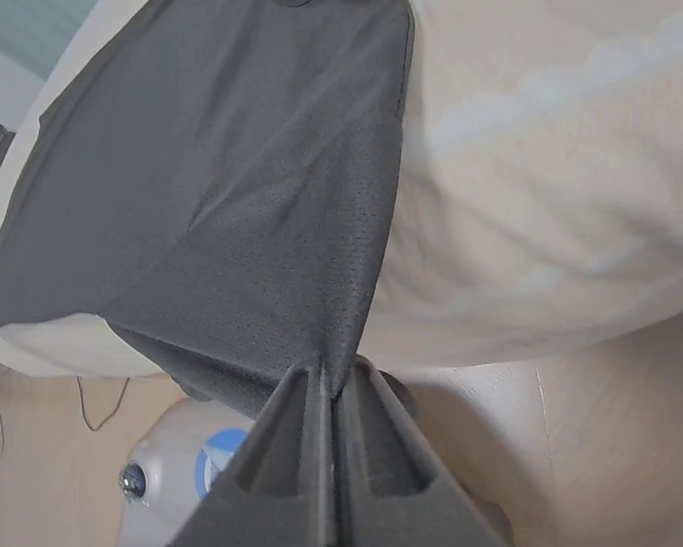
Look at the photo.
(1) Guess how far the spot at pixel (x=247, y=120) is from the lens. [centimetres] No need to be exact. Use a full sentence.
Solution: Looking through the camera, the spot at pixel (x=247, y=120) is about 16cm away.
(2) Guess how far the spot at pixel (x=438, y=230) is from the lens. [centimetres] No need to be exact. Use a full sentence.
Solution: Looking through the camera, the spot at pixel (x=438, y=230) is about 12cm away.
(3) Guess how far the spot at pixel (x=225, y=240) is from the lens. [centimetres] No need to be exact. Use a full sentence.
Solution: Looking through the camera, the spot at pixel (x=225, y=240) is about 15cm away.
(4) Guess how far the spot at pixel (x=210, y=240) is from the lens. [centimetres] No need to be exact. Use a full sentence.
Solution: Looking through the camera, the spot at pixel (x=210, y=240) is about 16cm away.
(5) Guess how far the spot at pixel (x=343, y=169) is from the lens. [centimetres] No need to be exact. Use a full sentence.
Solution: Looking through the camera, the spot at pixel (x=343, y=169) is about 12cm away.
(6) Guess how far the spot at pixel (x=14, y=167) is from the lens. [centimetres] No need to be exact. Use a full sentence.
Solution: Looking through the camera, the spot at pixel (x=14, y=167) is about 55cm away.
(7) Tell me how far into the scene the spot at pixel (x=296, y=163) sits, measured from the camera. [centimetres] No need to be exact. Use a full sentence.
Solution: The spot at pixel (x=296, y=163) sits 14cm from the camera.
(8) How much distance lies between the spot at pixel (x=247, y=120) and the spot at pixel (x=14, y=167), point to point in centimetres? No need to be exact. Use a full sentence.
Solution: The spot at pixel (x=247, y=120) and the spot at pixel (x=14, y=167) sit about 76cm from each other.
